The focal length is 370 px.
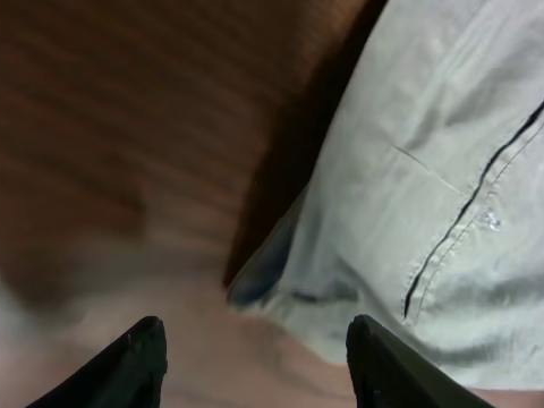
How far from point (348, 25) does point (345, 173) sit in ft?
0.168

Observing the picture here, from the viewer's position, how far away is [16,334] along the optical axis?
0.328 ft

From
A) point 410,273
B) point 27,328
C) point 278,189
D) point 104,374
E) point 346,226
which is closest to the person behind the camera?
point 104,374

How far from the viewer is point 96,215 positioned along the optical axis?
9.9 cm

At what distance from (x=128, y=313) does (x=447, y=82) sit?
146 mm

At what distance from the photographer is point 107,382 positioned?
0.060 metres

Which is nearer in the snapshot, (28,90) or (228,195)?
(28,90)

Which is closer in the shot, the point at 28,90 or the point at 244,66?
the point at 28,90

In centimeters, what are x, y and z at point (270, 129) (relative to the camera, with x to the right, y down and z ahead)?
(-0.1, -2.4, 11.7)

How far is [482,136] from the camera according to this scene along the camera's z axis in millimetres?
174

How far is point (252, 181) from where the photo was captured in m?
0.121

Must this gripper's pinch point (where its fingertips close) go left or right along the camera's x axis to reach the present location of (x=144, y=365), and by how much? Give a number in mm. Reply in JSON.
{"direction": "left", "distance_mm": 22}

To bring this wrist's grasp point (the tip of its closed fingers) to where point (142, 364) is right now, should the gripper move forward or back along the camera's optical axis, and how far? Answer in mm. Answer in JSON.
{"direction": "back", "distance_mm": 20}

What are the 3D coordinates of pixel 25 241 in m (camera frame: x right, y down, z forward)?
(-0.064, 0.010, 0.092)

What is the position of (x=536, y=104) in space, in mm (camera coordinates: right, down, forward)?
(128, -48, 182)

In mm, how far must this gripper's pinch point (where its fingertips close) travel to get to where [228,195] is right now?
44

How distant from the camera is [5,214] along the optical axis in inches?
3.42

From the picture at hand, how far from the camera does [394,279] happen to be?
185 millimetres

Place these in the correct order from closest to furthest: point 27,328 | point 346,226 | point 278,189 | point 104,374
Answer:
point 104,374
point 27,328
point 278,189
point 346,226

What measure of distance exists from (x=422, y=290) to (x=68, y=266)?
0.570 feet

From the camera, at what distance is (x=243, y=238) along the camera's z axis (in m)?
0.128

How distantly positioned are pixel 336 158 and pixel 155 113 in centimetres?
6.7

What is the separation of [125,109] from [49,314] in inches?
2.48

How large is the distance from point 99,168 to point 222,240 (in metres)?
0.047

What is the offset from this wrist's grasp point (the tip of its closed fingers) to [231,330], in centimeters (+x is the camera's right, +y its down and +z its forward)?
(-1.1, 1.6, 4.9)

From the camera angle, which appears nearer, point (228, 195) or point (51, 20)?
point (51, 20)

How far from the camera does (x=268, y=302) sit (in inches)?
5.78
